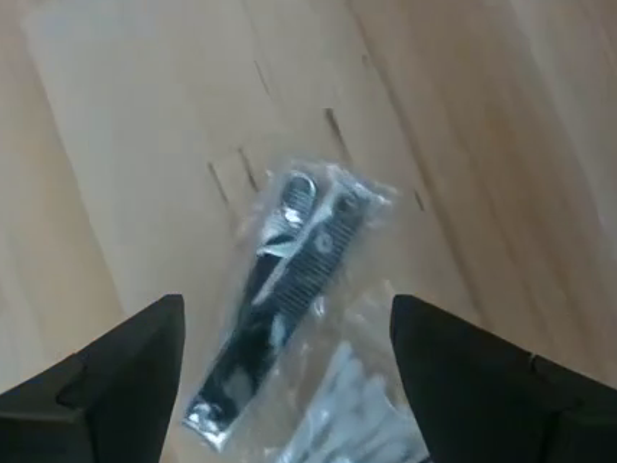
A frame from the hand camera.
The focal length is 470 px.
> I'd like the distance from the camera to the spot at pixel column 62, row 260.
Around 14.2 cm.
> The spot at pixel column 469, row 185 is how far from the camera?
It's about 12.0 cm away.
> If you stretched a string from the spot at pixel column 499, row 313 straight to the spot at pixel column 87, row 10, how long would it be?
It's about 14.6 cm.
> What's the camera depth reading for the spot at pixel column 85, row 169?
I'd estimate 13.9 cm.
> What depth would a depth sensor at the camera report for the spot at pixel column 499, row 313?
I'd estimate 12.0 cm.
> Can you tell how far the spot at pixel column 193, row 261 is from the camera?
That's 13.4 cm.
